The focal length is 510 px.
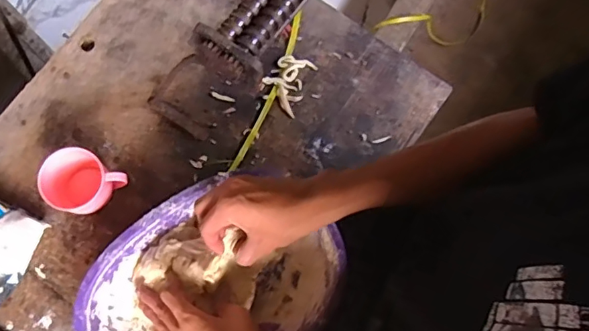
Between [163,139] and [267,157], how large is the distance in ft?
0.462

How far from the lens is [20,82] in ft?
3.572

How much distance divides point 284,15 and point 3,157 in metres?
0.444

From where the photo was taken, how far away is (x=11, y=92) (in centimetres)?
106.5

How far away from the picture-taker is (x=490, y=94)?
5.724 ft

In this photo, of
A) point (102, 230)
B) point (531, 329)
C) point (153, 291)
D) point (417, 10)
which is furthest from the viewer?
point (417, 10)

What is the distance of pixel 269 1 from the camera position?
0.467 metres

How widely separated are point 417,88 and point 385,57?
63 millimetres

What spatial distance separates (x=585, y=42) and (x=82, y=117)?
1695 millimetres

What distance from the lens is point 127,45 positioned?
0.713 meters

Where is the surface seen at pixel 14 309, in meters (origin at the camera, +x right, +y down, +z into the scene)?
(-0.347, 0.179, 0.611)

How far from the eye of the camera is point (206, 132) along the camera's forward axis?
0.686 m

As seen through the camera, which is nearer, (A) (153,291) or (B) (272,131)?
(A) (153,291)

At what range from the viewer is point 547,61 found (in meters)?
1.761

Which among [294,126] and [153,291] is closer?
[153,291]

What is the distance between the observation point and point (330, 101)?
713 mm

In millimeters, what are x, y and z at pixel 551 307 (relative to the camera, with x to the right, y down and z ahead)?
(137, 76, 276)

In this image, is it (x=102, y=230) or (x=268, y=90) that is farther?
(x=268, y=90)

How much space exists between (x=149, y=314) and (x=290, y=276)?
0.171m

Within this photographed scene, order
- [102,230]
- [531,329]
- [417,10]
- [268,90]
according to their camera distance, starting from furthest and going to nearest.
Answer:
[417,10], [268,90], [102,230], [531,329]

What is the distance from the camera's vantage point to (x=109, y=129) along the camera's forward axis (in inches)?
26.60

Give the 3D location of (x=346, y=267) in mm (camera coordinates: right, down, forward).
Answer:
(56, 110, 546)

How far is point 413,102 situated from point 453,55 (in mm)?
1081
